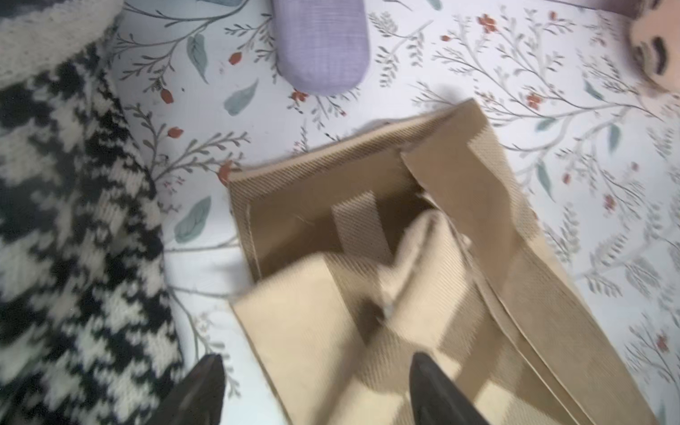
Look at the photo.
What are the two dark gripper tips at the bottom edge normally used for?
Gripping and picking up objects
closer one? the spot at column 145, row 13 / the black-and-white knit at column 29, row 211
the black-and-white knit at column 29, row 211
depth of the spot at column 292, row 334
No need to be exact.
Roughly 0.18 metres from the viewpoint.
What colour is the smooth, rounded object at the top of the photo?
Light purple
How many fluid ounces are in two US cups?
There are 16 US fluid ounces in two US cups.
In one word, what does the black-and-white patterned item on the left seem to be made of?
Fabric
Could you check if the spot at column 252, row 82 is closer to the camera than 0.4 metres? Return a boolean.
true
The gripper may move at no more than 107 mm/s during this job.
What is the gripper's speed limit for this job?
The gripper's speed limit is 107 mm/s.
